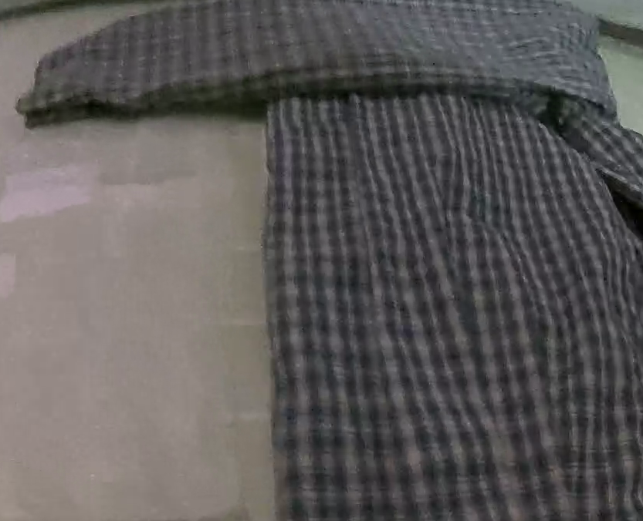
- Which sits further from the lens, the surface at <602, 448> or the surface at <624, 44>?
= surface at <624, 44>
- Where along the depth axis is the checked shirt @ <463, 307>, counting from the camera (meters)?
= 0.255
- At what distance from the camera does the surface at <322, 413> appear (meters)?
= 0.215
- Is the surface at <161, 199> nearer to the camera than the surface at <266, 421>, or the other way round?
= surface at <266, 421>
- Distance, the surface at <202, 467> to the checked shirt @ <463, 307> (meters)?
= 0.133
